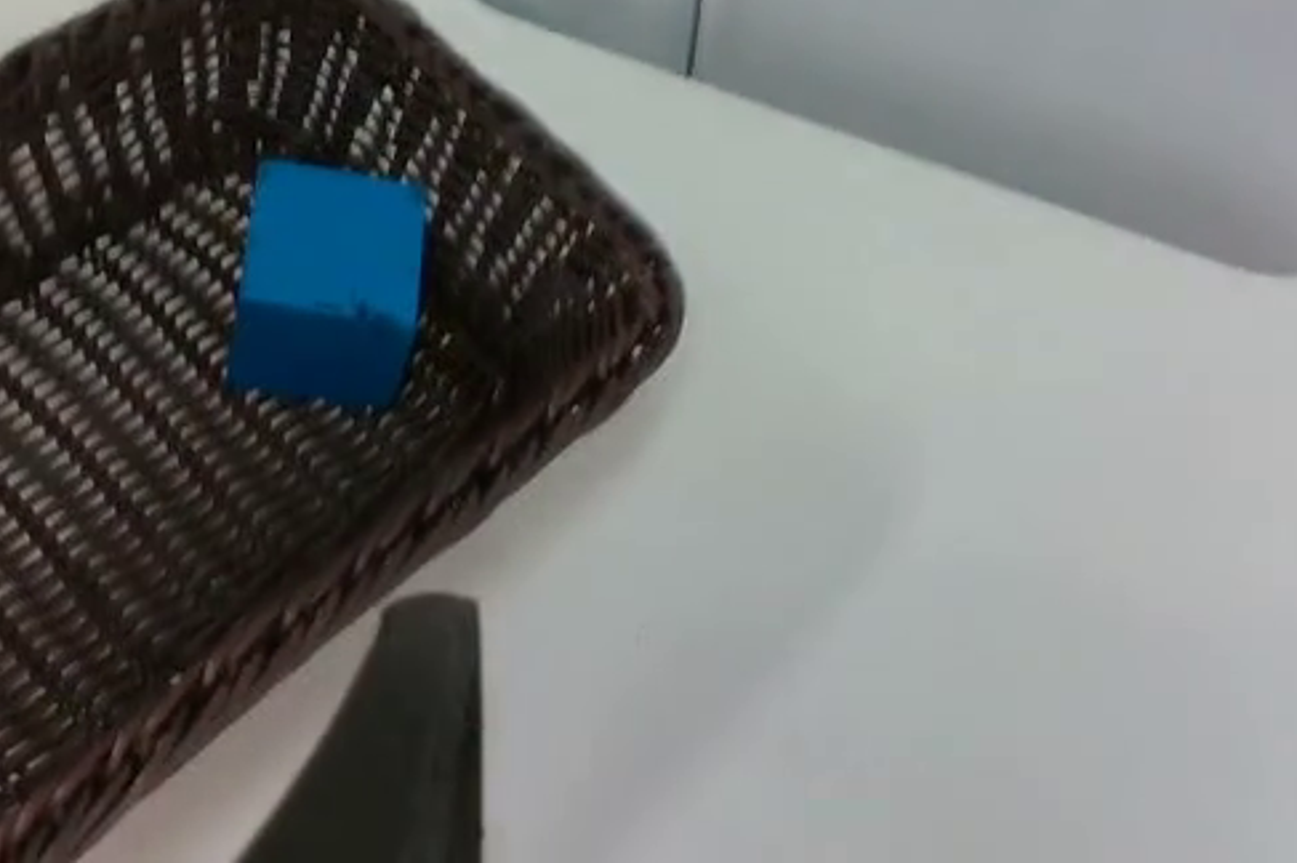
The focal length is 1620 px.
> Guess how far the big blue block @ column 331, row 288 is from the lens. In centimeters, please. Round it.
54 centimeters or so.
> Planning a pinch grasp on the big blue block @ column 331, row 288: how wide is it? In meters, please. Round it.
Just about 0.06 meters.
